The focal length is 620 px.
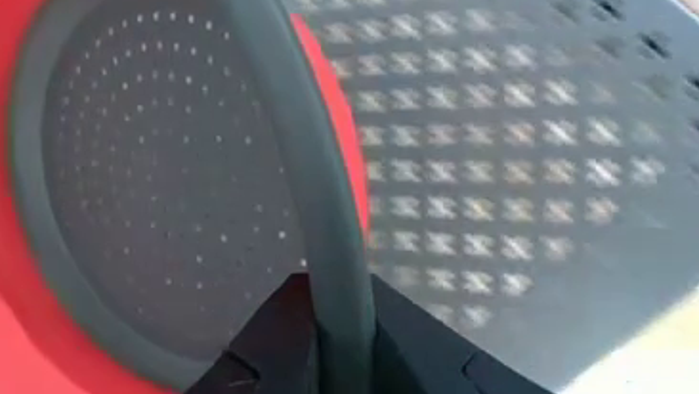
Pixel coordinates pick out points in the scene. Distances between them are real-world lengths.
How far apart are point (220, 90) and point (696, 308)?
0.248 meters

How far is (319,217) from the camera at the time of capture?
0.086m

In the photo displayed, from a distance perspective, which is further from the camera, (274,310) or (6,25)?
(6,25)

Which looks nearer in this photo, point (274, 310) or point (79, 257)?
point (274, 310)

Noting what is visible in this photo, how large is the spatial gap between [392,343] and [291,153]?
0.029 m

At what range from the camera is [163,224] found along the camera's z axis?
6.95 inches

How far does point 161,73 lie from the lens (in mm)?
164

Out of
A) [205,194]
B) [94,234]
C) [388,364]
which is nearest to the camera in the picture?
[388,364]

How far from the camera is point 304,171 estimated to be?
0.087 meters

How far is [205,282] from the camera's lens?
0.570ft

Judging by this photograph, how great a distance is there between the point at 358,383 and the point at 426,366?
17mm

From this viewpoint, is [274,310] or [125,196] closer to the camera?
[274,310]

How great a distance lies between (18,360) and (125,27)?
0.367ft

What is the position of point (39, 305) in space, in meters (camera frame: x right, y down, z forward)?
(-0.104, 0.036, 0.197)

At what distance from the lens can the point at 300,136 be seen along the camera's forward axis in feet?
0.284

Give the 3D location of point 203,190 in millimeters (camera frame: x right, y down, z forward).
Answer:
(-41, -2, 168)

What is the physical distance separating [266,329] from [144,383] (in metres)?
0.125

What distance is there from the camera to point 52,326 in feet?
0.639

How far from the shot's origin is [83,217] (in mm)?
190

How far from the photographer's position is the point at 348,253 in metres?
0.085

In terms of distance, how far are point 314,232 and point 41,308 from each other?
0.150m

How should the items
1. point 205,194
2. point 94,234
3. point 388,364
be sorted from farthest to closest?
point 94,234
point 205,194
point 388,364

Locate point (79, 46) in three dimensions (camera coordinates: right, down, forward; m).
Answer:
(-0.079, -0.044, 0.175)
